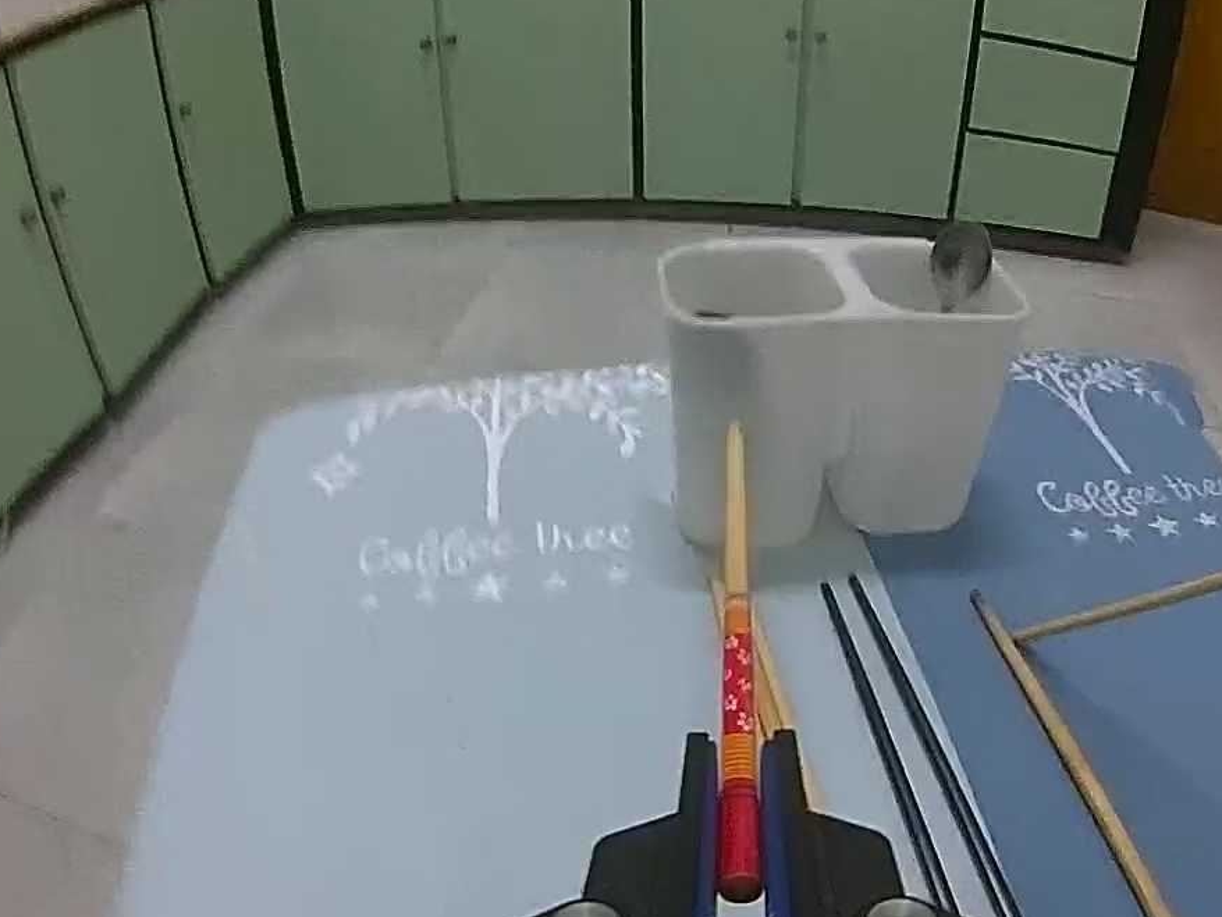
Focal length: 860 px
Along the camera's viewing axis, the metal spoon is 37cm out.
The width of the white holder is 14cm.
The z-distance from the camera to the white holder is 32cm.
